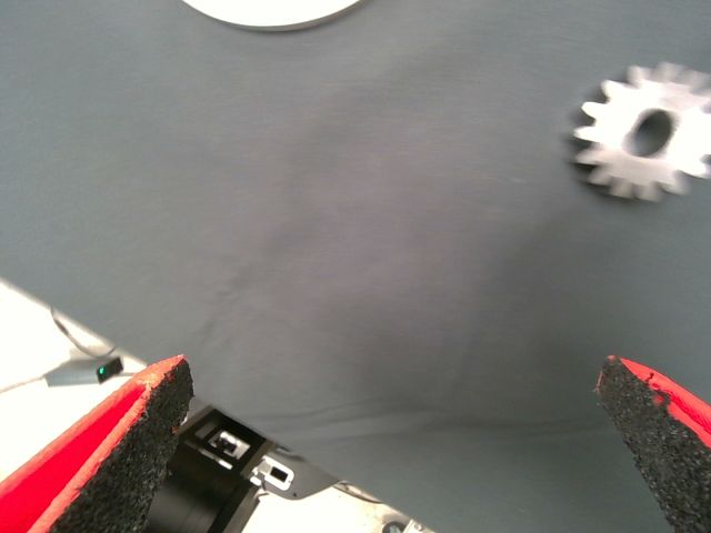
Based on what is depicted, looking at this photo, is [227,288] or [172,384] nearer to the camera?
[172,384]

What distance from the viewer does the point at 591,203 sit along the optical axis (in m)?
0.16

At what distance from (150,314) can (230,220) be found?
71 millimetres

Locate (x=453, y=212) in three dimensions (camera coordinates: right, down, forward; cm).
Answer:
(3.9, -2.5, 17.5)

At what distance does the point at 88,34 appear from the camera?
188 mm

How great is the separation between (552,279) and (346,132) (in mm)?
103

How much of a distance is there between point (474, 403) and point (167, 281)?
6.27 inches

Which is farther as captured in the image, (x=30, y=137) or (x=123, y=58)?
(x=30, y=137)

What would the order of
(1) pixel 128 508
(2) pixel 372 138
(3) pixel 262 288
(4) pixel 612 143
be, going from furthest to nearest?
1. (3) pixel 262 288
2. (2) pixel 372 138
3. (4) pixel 612 143
4. (1) pixel 128 508

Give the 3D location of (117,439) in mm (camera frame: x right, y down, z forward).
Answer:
(-40, 27, 69)

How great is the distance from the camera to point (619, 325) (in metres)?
0.17

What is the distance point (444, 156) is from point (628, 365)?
0.353 ft

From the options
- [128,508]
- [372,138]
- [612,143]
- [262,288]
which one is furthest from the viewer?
[262,288]

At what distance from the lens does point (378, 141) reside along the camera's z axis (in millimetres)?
174

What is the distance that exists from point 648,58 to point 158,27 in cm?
19.1

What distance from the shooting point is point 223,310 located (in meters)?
0.21

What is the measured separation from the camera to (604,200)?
161 millimetres

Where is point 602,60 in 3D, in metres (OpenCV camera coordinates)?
(0.086, -0.076, 0.150)

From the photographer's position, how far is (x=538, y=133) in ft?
0.53

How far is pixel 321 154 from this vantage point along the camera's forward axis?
0.591 feet

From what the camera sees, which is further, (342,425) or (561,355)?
(342,425)

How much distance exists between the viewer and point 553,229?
168 millimetres

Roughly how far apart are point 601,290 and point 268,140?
0.15m
